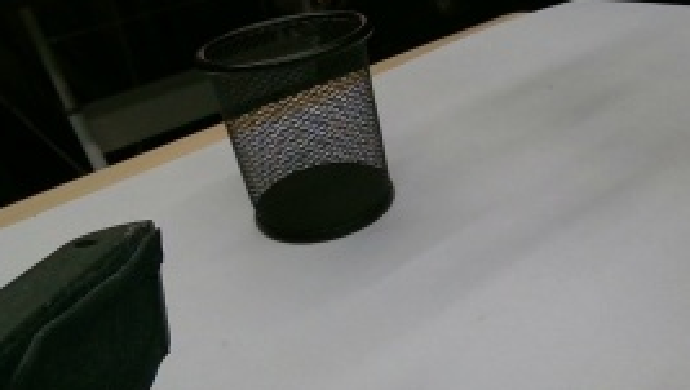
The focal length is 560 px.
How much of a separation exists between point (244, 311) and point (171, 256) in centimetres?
7.7

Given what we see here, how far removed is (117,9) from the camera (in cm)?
184.8

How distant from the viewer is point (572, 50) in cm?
50.8

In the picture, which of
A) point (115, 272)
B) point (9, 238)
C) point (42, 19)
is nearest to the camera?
point (115, 272)

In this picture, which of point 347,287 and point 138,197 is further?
point 138,197

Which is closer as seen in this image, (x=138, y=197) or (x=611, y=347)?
(x=611, y=347)

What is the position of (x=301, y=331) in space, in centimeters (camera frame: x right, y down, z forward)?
(-1.9, 6.0, 24.3)

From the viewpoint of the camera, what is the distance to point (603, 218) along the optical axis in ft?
0.891

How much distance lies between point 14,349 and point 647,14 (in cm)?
65.0

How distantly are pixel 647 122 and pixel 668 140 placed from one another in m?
0.029

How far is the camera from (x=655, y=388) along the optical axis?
0.179 m

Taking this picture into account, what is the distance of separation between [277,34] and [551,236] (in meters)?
0.179

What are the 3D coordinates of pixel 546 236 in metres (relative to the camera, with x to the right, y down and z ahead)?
(0.100, 0.020, 0.268)

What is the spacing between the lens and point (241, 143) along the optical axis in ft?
0.961

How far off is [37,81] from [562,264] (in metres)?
1.701

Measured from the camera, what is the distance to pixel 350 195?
0.981 feet

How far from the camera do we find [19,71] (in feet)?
5.324

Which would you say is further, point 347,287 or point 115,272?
point 347,287

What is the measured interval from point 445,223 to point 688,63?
28.2 cm

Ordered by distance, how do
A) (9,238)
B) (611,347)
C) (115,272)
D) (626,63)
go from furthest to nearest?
(626,63) > (9,238) > (611,347) > (115,272)

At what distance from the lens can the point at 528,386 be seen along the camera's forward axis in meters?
0.191

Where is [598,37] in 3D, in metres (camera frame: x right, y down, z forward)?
(0.241, -0.150, 0.525)

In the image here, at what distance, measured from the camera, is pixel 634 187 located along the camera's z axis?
290 mm
